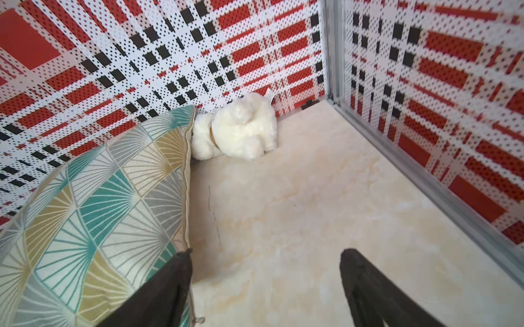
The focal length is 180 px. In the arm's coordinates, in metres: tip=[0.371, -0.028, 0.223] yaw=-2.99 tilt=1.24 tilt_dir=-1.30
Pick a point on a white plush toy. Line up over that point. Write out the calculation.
White plush toy: at (241, 129)
Spot straight below the gripper: (319, 317)
Gap right in the image ~ -0.099 m
Gap up in the image ~ 0.296 m
Image right, in the arm's axes = (cos(yaw), sin(yaw)) = (cos(-2.99), sin(-2.99)) = (-0.989, -0.151)
Image up, in the arm's axes = (-sin(yaw), cos(yaw)) = (0.151, -0.989)
Move = gap right * image right + gap up * image up = -0.099 * (-0.989, -0.151) + 0.296 * (0.151, -0.989) = (0.143, -0.278) m
New position = tip + move = (0.371, -0.028) + (0.143, -0.278) = (0.514, -0.306) m
Length of the move = sqrt(0.143**2 + (-0.278)**2) = 0.313 m
Lined up before the move (within 0.02 m)? 0.313 >= 0.02, so no
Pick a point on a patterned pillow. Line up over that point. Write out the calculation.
Patterned pillow: at (93, 203)
Spot straight below the gripper: (319, 317)
Gap right in the image ~ -0.273 m
Gap up in the image ~ 0.106 m
Image right, in the arm's axes = (cos(yaw), sin(yaw)) = (cos(-2.99), sin(-2.99)) = (-0.989, -0.151)
Image up, in the arm's axes = (-sin(yaw), cos(yaw)) = (0.151, -0.989)
Move = gap right * image right + gap up * image up = -0.273 * (-0.989, -0.151) + 0.106 * (0.151, -0.989) = (0.286, -0.064) m
New position = tip + move = (0.371, -0.028) + (0.286, -0.064) = (0.657, -0.092) m
Length of the move = sqrt(0.286**2 + (-0.064)**2) = 0.293 m
Lined up before the move (within 0.02 m)? 0.293 >= 0.02, so no
